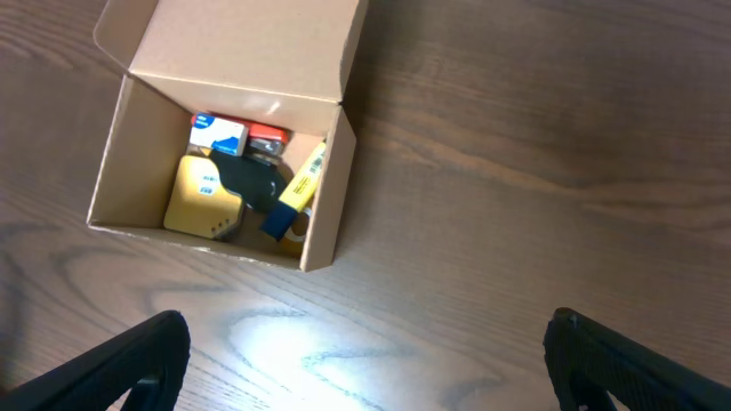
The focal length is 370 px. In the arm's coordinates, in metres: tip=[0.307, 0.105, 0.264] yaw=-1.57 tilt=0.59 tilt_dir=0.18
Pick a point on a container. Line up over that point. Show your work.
Container: pixel (135, 144)
Spot straight below the gripper: (395, 282)
Offset right in the picture ~ -0.234 m
Offset up in the picture ~ 0.124 m
Picture right, in the arm's axes = (cos(yaw), sin(yaw)) = (cos(-1.57), sin(-1.57)) = (0.001, -1.000)
Picture up, in the arm's axes = (-sin(yaw), cos(yaw)) = (1.000, 0.001)
Move = offset right * picture right + offset up * picture up = -0.234 * (0.001, -1.000) + 0.124 * (1.000, 0.001) = (0.124, 0.234) m
New position = tip + move = (0.307, 0.105) + (0.124, 0.234) = (0.431, 0.339) m
Length of the move = sqrt(0.124**2 + 0.234**2) = 0.265 m
Already lined up (within 0.02 m)? 0.265 >= 0.02, so no
